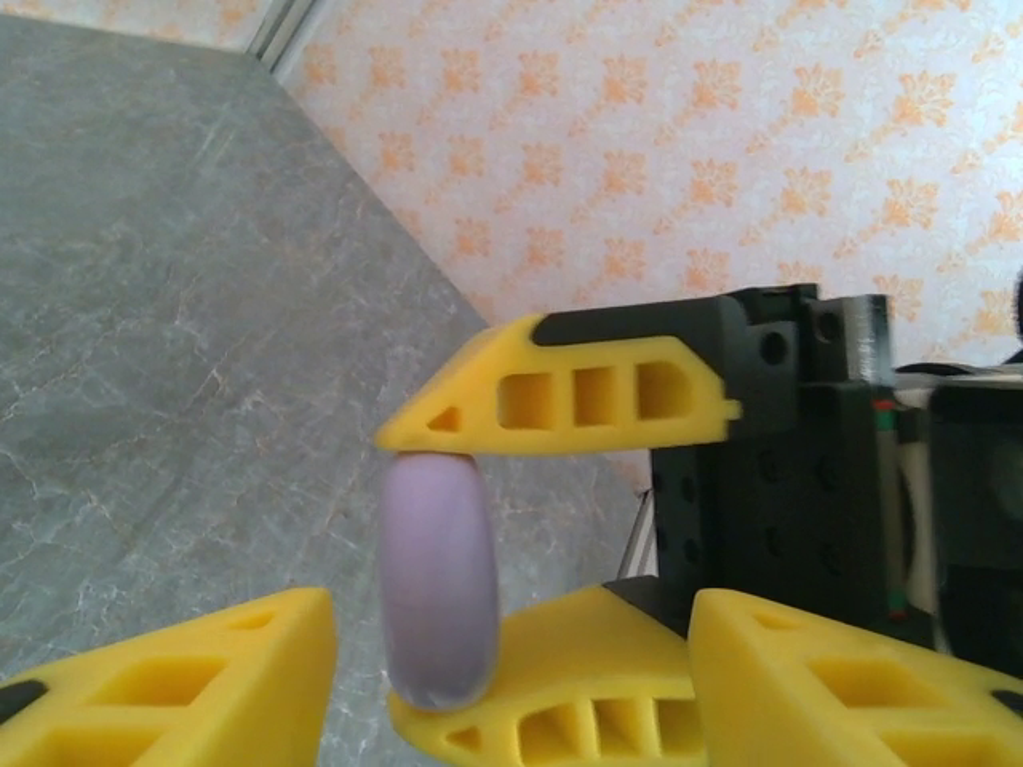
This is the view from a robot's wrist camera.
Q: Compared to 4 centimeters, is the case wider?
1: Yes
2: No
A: 2: No
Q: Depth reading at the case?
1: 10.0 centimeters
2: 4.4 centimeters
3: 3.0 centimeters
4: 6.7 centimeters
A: 1: 10.0 centimeters
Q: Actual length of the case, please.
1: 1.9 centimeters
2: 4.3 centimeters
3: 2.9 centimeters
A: 2: 4.3 centimeters
